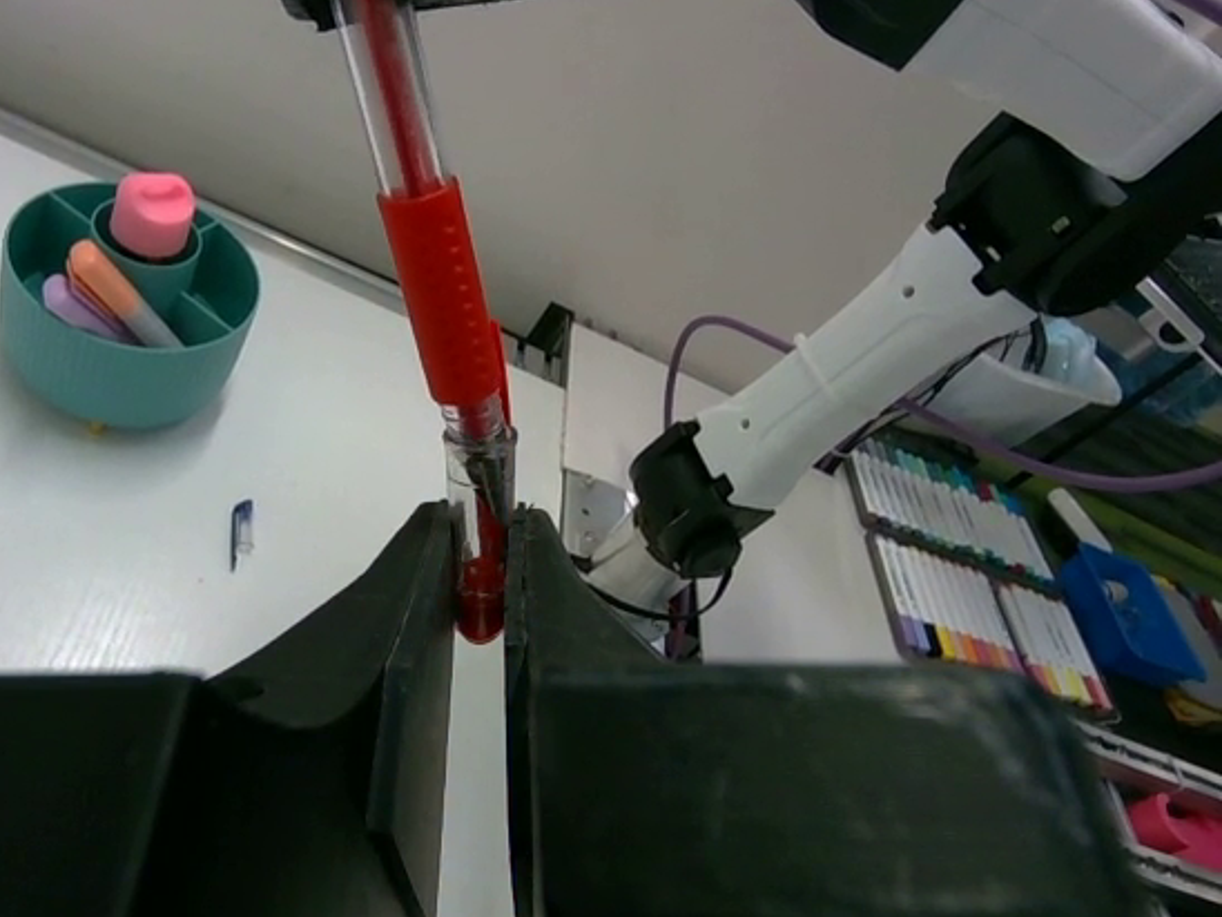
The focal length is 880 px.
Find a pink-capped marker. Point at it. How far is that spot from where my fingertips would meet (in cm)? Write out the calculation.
Where the fingertips would meet: at (477, 527), depth: about 14.9 cm
Pink-capped marker: at (154, 210), depth: about 48.8 cm
Ahead = object depth - fingertip depth = 48.8 - 14.9 = 33.9 cm
Right of the fingertips: about -19.6 cm
Down from the fingertips: about -13.5 cm
Straight-line distance = sqrt(ahead^2 + right^2 + down^2) = sqrt(33.9^2 + (-19.6)^2 + (-13.5)^2) = 41.4 cm
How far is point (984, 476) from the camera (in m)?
1.039
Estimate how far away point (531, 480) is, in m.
0.713
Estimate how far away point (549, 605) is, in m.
0.097
